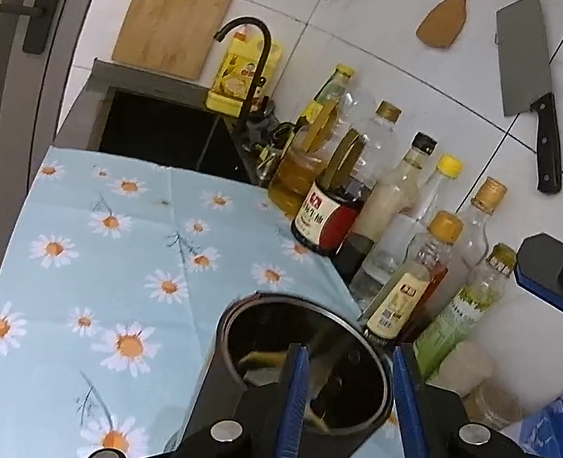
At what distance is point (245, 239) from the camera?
606 mm

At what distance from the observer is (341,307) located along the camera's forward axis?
1.815 feet

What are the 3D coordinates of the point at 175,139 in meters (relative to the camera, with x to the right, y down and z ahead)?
(-0.295, -0.243, 1.070)

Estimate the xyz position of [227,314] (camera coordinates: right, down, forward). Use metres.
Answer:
(-0.031, 0.046, 0.221)

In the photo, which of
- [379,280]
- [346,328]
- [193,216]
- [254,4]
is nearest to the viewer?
[346,328]

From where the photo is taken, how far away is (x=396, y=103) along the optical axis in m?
0.673

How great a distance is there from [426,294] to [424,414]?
407 millimetres

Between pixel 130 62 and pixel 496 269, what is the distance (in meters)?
1.001

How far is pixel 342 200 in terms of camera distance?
608 millimetres

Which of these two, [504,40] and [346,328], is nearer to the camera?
[346,328]

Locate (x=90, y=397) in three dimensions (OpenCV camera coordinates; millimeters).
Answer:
(-169, 137, 298)

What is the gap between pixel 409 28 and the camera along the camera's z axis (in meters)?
0.670

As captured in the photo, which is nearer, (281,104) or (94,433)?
(94,433)

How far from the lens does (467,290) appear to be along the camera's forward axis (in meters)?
0.418

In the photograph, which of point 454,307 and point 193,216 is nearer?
point 454,307

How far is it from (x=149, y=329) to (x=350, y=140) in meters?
0.381

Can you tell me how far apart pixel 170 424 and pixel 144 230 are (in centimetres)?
28.1

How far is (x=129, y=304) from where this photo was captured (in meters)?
0.407

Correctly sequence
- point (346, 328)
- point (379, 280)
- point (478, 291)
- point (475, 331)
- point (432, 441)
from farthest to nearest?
point (379, 280) > point (475, 331) > point (478, 291) > point (346, 328) > point (432, 441)

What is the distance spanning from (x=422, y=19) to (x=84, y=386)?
74.6cm

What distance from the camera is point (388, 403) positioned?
0.665 ft

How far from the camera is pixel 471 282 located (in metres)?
0.416

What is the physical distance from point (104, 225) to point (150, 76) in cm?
66.8
